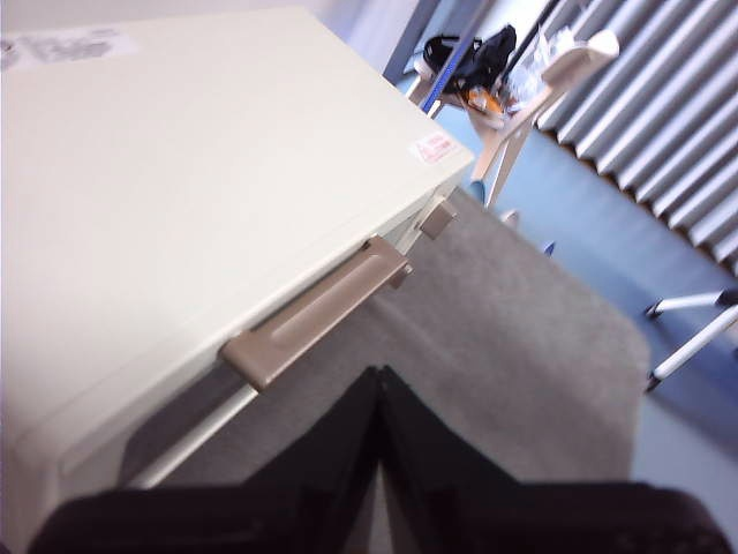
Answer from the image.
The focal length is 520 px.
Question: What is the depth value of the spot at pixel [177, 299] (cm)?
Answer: 22.4 cm

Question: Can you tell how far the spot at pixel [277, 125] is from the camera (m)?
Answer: 0.332 m

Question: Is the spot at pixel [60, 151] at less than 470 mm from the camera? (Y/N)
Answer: Y

